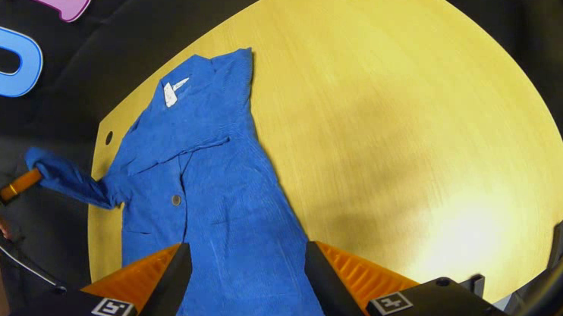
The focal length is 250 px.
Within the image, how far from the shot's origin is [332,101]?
1.099 feet

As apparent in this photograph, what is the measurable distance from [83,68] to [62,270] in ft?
3.404

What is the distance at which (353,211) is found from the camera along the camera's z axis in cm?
27.7

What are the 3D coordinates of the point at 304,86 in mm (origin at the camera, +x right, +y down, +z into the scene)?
(39, -126, 367)

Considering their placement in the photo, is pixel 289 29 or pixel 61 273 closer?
pixel 289 29

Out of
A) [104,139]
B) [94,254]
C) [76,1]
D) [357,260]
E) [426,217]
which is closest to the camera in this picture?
[357,260]

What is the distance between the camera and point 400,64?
0.971 ft

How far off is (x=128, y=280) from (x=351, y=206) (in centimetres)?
24.9

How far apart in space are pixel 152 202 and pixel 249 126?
28.7 centimetres

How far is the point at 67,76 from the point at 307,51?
0.705 meters

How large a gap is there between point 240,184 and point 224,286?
183 millimetres

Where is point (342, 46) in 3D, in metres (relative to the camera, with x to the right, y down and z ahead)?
(0.108, -0.203, 0.353)

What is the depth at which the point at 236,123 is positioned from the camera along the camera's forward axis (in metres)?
0.388

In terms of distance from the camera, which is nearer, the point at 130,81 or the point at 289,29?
the point at 289,29

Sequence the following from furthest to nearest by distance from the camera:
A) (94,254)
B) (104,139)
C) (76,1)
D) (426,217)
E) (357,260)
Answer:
(104,139) → (94,254) → (76,1) → (426,217) → (357,260)

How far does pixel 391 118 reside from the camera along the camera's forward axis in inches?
11.27

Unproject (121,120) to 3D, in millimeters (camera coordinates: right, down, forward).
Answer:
(-543, -145, 689)

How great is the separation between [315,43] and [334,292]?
41.6 cm

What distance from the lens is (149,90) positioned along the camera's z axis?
0.637 meters

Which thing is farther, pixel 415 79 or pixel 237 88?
pixel 237 88

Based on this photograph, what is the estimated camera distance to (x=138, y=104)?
2.133 ft

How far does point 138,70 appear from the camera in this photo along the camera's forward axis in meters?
0.621

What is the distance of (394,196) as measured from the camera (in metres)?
0.258
